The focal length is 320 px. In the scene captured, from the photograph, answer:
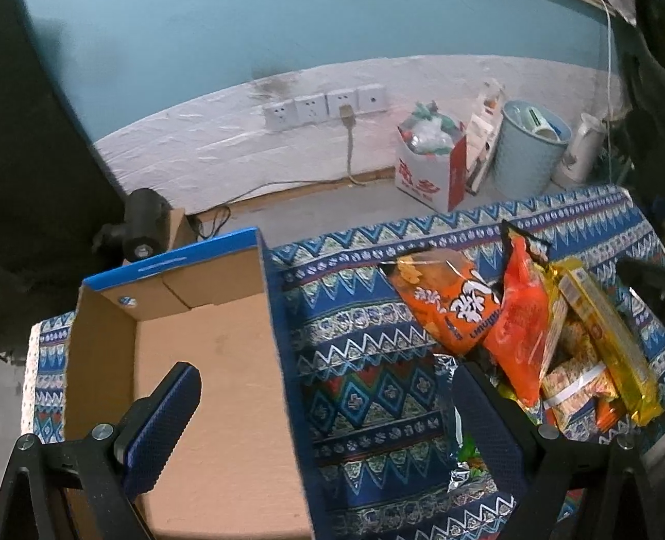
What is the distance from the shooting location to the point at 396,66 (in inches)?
27.95

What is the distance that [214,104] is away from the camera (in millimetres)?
702

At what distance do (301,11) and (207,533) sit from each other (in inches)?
36.88

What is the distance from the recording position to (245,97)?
712 millimetres

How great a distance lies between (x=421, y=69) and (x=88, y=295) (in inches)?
35.40

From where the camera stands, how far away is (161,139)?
735 millimetres

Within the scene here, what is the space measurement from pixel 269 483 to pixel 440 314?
0.797 ft

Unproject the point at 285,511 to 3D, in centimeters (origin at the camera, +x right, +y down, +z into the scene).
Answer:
(-4.4, 23.4, 23.8)

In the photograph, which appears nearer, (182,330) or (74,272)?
(182,330)

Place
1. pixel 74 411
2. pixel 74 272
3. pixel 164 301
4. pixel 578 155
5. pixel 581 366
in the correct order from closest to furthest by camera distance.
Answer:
pixel 74 411 → pixel 581 366 → pixel 164 301 → pixel 74 272 → pixel 578 155

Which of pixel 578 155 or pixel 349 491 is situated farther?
pixel 578 155

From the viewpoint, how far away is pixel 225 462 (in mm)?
271

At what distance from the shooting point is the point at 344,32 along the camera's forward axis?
2.021 ft

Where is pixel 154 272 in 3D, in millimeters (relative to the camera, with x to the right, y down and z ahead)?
(-188, 2, 299)

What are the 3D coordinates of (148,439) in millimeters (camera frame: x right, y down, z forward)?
(-49, 45, 65)

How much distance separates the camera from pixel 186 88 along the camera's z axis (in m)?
0.642

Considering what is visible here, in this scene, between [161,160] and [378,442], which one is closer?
[378,442]

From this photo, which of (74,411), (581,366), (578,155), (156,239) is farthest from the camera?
(578,155)

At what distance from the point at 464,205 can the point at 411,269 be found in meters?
0.736

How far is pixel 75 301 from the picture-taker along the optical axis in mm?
573

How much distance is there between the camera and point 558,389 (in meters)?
0.244

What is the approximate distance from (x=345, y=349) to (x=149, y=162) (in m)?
0.821

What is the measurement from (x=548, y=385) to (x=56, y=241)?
914 mm
